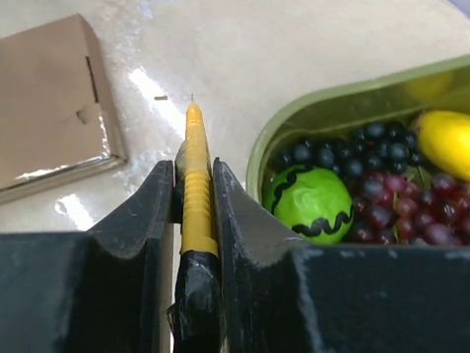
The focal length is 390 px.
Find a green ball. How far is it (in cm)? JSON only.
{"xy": [308, 197], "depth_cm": 33.8}
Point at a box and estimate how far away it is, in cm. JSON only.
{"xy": [8, 118], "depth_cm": 43.5}
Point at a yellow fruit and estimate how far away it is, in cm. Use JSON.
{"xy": [457, 141], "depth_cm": 35.3}
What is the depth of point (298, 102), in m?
0.296
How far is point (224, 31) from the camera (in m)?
0.505
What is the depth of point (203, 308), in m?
0.086
